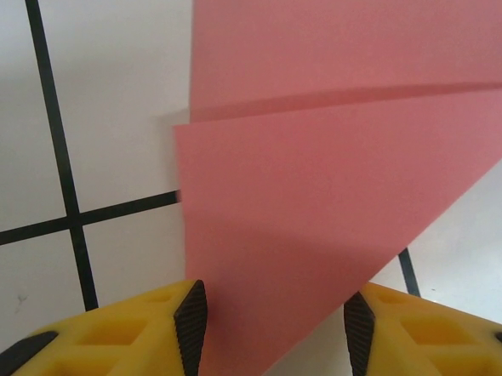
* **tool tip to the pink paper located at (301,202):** 0.028 m
